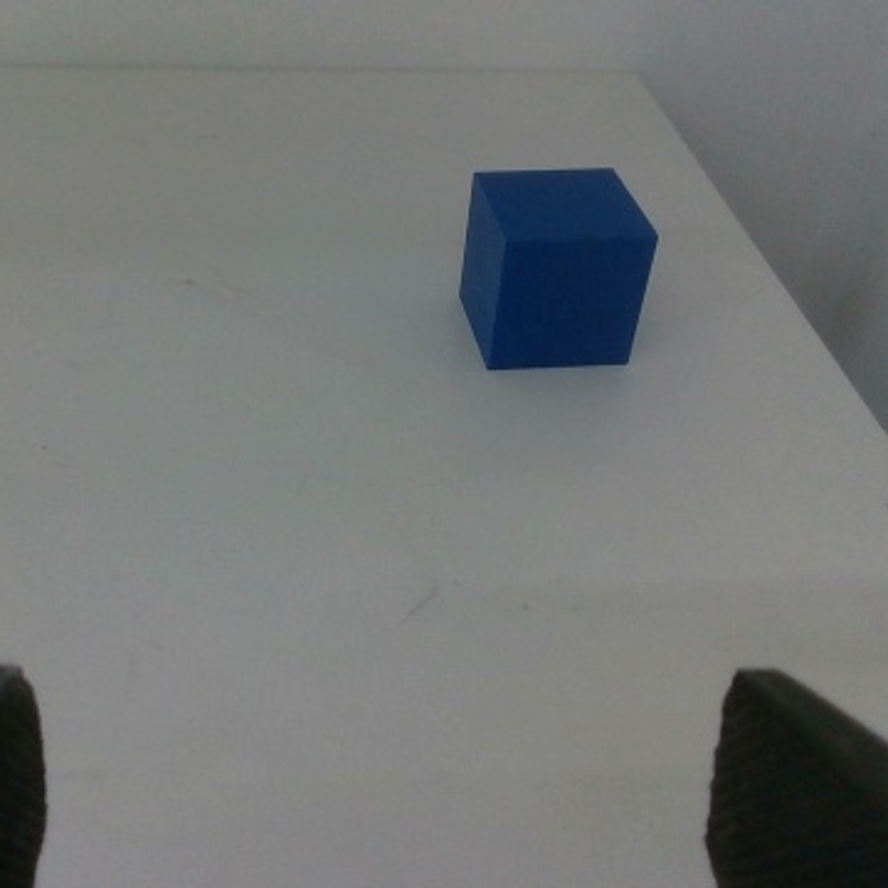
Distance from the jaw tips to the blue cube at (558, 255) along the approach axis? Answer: 10.1 in from the fingertips.
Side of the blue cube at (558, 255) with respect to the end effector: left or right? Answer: Going by the photo, right.
